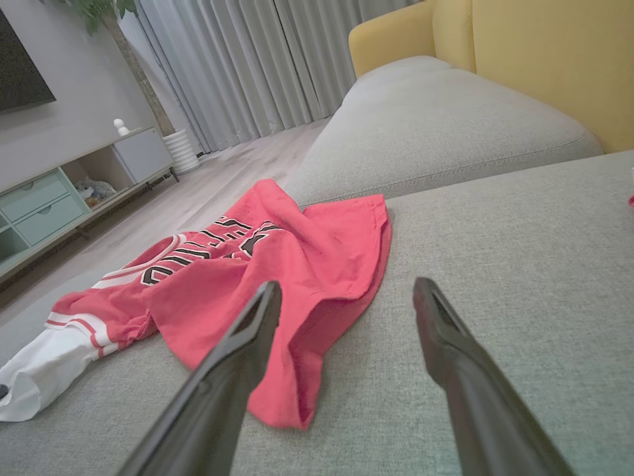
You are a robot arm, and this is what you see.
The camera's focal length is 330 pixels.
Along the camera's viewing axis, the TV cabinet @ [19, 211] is 1827mm out.
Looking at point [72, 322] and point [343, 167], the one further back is point [343, 167].
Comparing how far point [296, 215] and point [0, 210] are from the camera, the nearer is point [296, 215].
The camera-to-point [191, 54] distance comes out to 3469mm.
